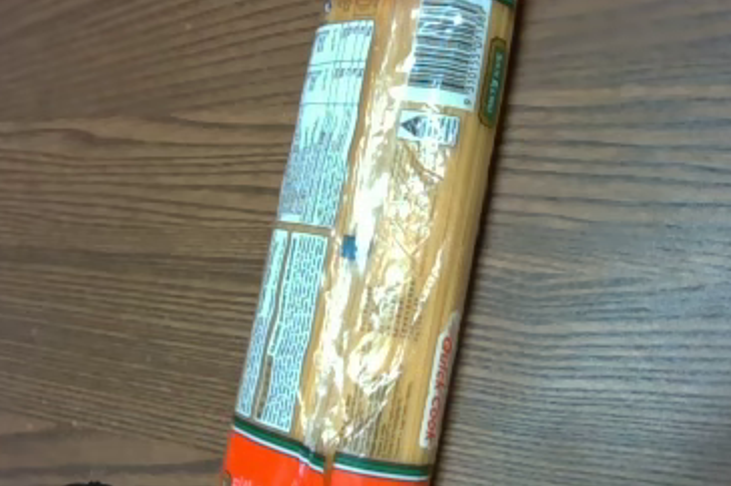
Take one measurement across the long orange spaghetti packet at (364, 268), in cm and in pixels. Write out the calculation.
Real size ≈ 7.9 cm
Opposite edges: (270, 253), (468, 286)
Apparent size = √((468 − 270)² + (286 − 253)²) = 201 px
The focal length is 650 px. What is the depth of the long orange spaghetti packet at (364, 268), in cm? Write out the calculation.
Depth = focal length × real size ÷ apparent size = 650 × 7.9 ÷ 201 = 25.5 cm
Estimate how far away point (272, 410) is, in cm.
24.7
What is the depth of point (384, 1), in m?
0.248
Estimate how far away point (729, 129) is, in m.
0.231
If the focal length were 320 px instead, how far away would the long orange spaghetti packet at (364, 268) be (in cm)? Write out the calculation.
Depth = focal length × real size ÷ apparent size = 320 × 7.9 ÷ 201 = 12.6 cm
